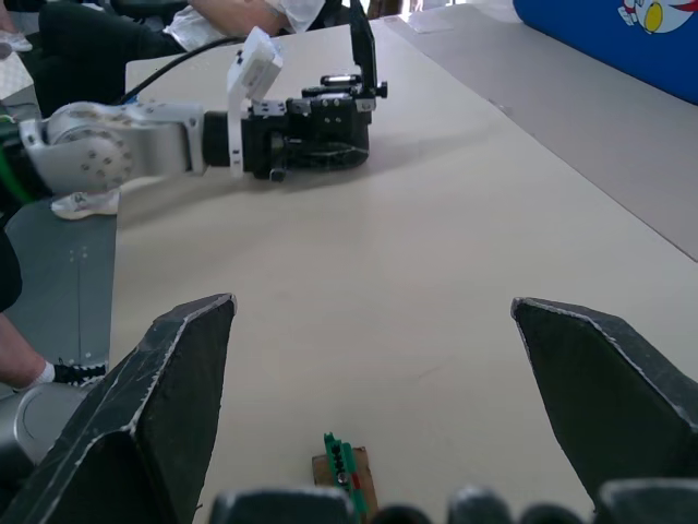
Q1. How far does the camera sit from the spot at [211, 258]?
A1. Roughly 13.1 in from the viewpoint.

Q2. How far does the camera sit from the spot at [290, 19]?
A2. Roughly 40.9 in from the viewpoint.

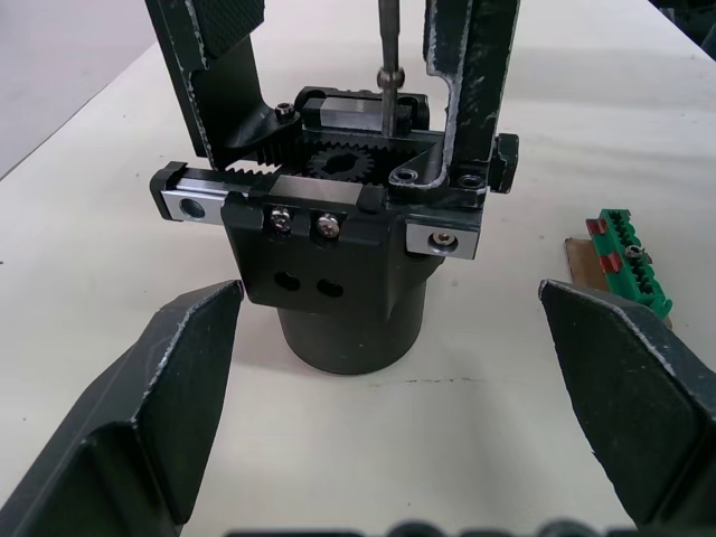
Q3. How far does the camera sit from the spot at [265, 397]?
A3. Roughly 5.0 in from the viewpoint.

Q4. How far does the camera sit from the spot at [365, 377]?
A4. Roughly 5.1 in from the viewpoint.

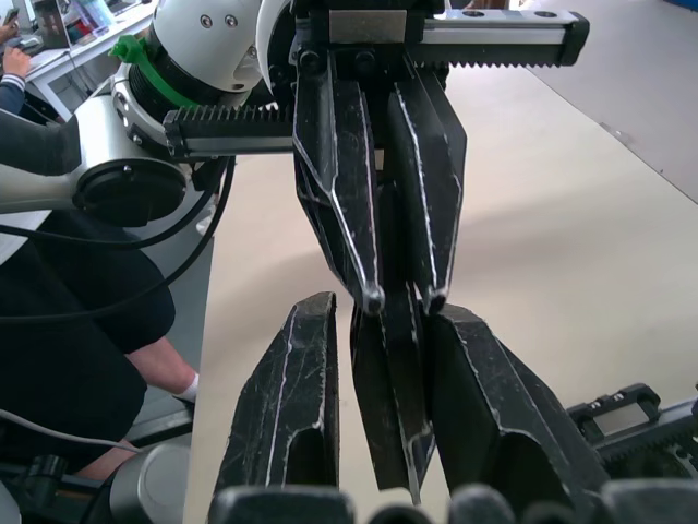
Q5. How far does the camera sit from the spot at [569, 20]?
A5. Roughly 4.6 in from the viewpoint.

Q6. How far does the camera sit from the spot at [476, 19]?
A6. Roughly 4.4 in from the viewpoint.

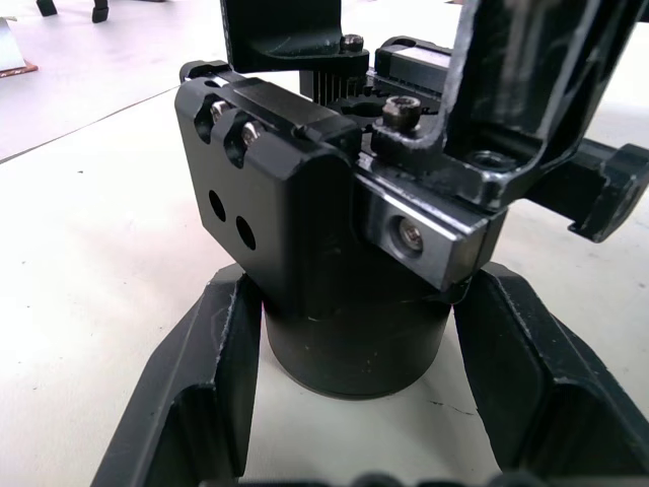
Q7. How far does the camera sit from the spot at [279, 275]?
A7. Roughly 2.5 in from the viewpoint.

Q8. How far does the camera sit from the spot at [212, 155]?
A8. Roughly 2.6 in from the viewpoint.

